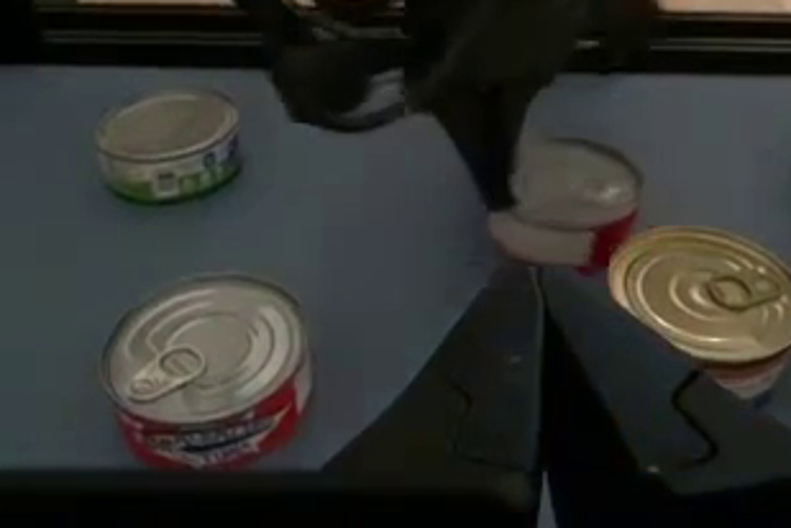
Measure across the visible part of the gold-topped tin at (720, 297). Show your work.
True span ≈ 8.7 cm
Edge pixels: (633, 234), (790, 349)
Span in pixels = √((790 - 633)² + (349 - 234)²) = 195 px
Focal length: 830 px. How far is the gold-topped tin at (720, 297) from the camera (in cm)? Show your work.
Depth = focal length · true span / span in pixels = 830 · 8.7 / 195 = 37.0 cm
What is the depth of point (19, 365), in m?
0.387
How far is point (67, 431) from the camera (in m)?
0.355
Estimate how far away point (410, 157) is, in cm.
53.8
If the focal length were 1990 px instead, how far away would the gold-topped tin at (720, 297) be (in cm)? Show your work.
Depth = focal length · true span / span in pixels = 1990 · 8.7 / 195 = 88.8 cm
